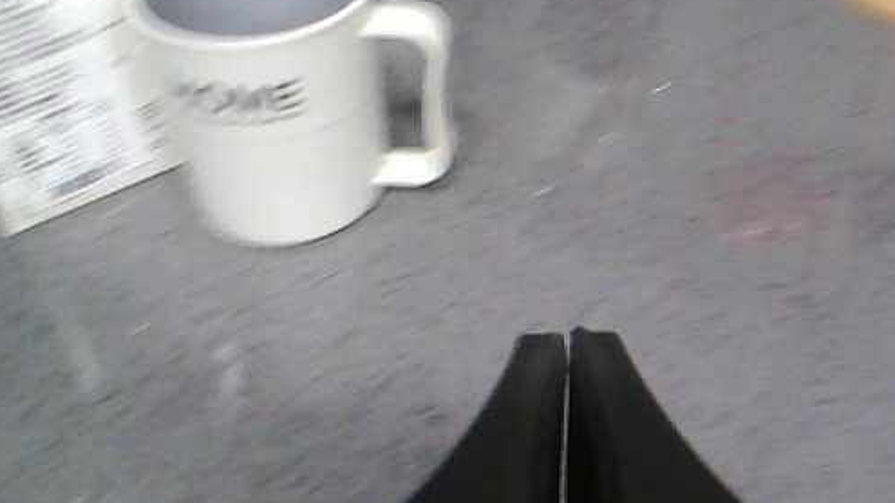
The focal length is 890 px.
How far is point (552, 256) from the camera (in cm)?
35.8
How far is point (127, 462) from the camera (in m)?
0.285
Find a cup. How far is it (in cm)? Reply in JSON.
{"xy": [257, 22], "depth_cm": 37.3}
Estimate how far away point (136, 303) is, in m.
0.332
